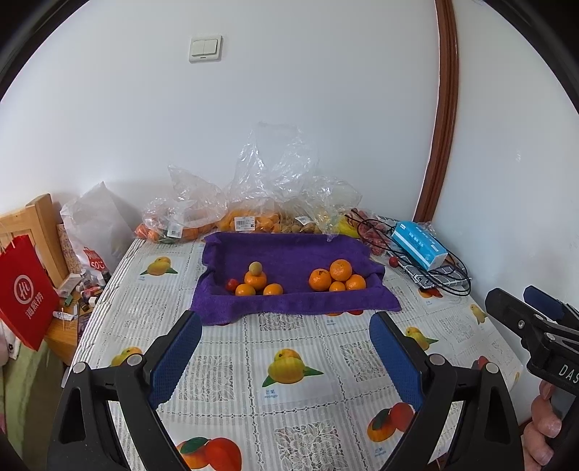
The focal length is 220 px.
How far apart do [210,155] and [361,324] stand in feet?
1.88

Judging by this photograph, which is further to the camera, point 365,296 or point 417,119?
point 417,119

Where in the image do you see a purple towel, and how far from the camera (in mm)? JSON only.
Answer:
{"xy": [290, 250], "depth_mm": 537}

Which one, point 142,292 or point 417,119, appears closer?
point 142,292

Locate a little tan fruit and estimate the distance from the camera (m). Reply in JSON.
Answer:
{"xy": [255, 268], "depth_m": 0.395}

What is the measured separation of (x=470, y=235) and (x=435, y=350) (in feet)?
1.51

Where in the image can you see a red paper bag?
(25,290)

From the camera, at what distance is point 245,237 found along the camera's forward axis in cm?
51.6

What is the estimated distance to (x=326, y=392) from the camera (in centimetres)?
25.6

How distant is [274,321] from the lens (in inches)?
14.28

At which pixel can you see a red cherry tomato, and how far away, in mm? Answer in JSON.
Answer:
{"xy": [232, 284], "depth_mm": 390}

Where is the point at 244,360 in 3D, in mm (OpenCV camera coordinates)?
(-60, 158, 292)

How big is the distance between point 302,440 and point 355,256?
1.322 ft

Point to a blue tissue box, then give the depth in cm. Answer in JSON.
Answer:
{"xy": [420, 246], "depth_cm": 51.5}

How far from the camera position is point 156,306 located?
0.35m

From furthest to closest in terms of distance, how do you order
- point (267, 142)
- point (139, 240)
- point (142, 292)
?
point (139, 240)
point (267, 142)
point (142, 292)

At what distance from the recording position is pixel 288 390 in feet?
0.84

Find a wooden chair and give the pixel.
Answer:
[40, 225]

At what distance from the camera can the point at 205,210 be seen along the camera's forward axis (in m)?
0.45

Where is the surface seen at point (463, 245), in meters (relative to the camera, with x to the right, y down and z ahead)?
(0.595, -0.021, 0.570)

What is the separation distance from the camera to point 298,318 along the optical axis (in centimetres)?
37.4

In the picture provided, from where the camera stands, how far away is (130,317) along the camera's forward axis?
315mm

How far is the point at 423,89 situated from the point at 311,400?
91.7 centimetres
